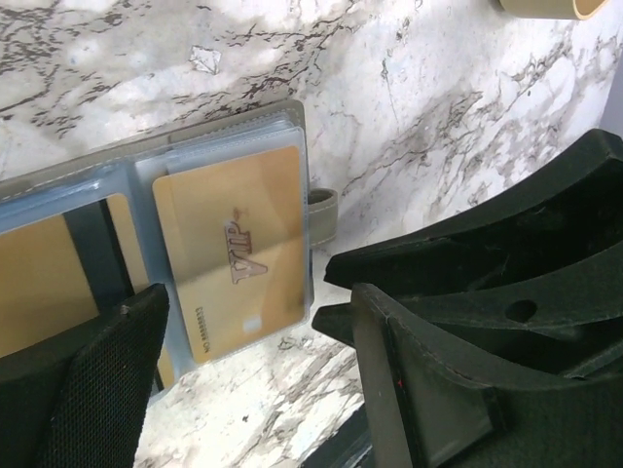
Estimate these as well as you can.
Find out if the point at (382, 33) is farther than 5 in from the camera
Yes.
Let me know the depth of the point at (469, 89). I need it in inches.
10.7 in.
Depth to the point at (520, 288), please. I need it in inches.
5.7 in.
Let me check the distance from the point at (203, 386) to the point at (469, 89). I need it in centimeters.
23.3 cm.
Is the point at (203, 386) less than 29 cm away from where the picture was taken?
Yes.
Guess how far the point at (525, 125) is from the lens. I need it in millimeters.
356 mm.
